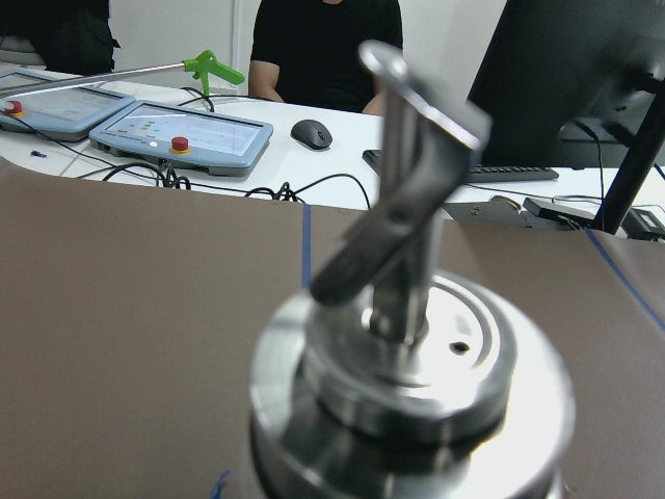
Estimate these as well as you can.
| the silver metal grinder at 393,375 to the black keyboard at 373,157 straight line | 88.8 cm |
